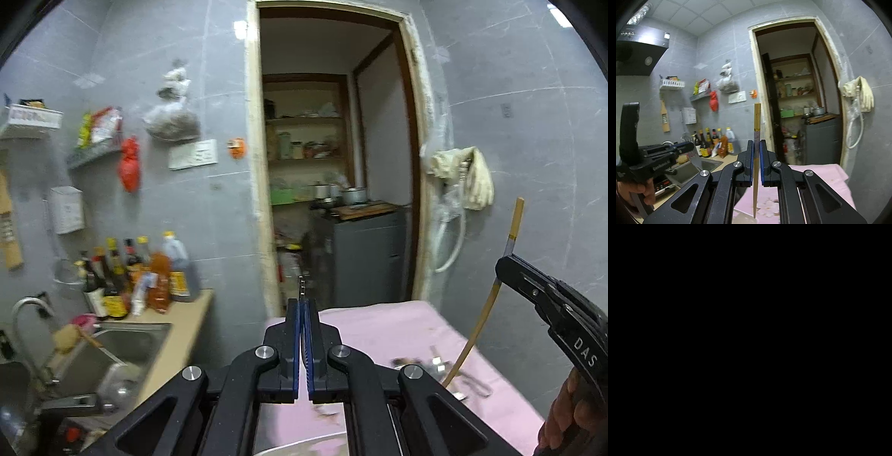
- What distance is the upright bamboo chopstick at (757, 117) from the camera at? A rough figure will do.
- 0.1 m.
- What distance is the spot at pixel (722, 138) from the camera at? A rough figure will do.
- 0.9 m.
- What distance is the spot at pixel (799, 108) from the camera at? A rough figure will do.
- 2.0 m.
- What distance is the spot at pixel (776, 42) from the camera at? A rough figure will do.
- 1.6 m.
